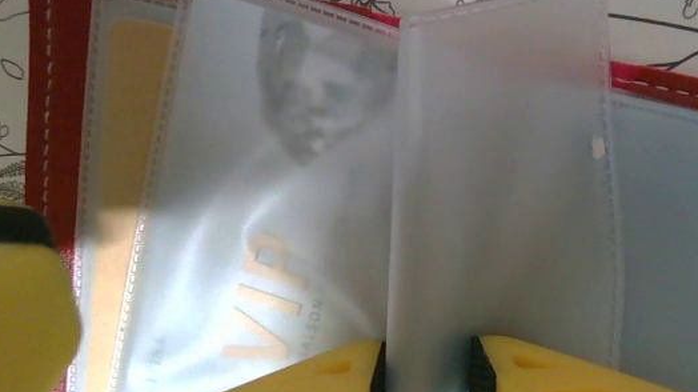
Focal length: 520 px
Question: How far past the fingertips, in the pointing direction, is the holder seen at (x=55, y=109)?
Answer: 2.0 centimeters.

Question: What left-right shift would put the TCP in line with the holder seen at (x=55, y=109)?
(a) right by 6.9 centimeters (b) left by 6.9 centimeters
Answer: (b)

